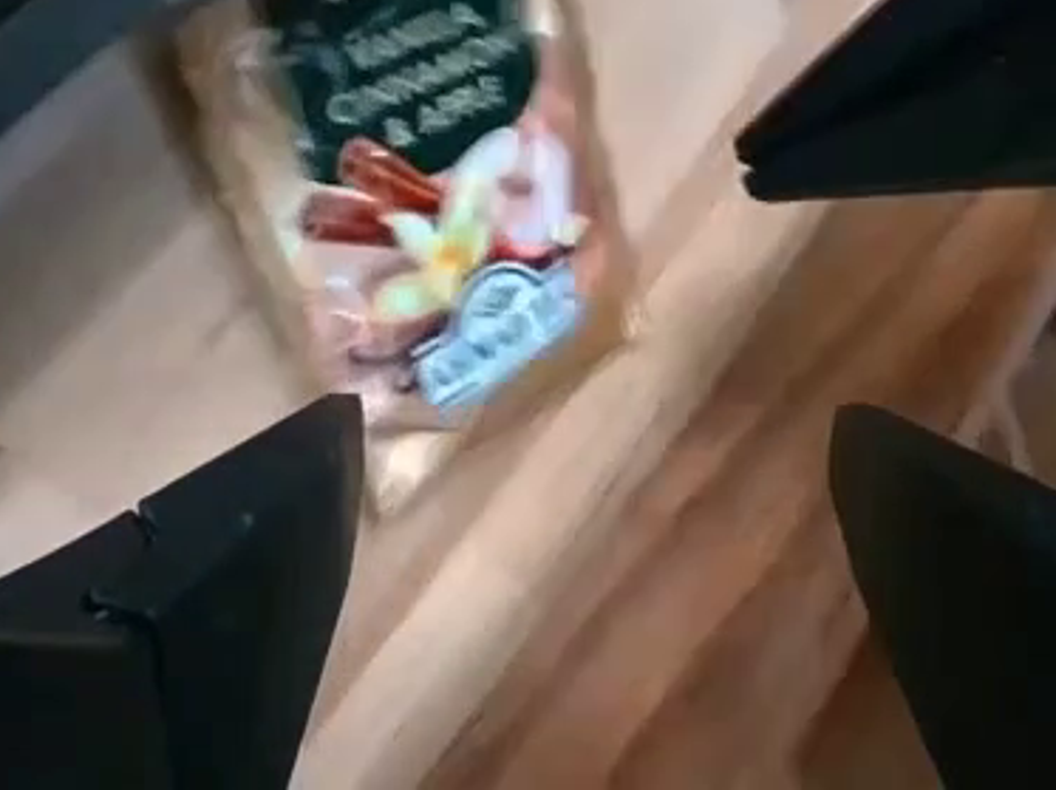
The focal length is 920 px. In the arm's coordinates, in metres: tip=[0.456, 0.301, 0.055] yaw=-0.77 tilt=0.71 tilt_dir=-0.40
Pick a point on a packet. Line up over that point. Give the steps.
Packet: pixel (389, 72)
Going straight down, the gripper lands at: (445, 392)
Error right in the image ≈ -0.011 m
Error up in the image ≈ 0.047 m
Image right, in the arm's axes = (cos(yaw), sin(yaw)) = (cos(-0.77), sin(-0.77)) = (0.718, -0.696)
Image up, in the arm's axes = (-sin(yaw), cos(yaw)) = (0.696, 0.718)
Move = error right · image right + error up · image up = -0.011 · (0.718, -0.696) + 0.047 · (0.696, 0.718) = (0.025, 0.041) m
Goal = tip + move = (0.456, 0.301) + (0.025, 0.041) = (0.481, 0.342) m
Length of the move = √(0.025² + 0.041²) = 0.048 m
Lined up before moving (within 0.02 m)? 0.048 ≥ 0.02, so no
